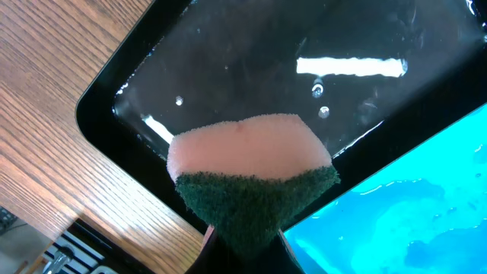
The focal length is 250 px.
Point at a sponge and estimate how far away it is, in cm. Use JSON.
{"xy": [251, 170], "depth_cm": 6.9}
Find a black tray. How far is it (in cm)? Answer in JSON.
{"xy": [455, 95], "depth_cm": 17.3}
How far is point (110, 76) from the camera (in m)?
0.180
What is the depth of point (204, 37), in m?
0.189
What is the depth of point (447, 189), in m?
0.221
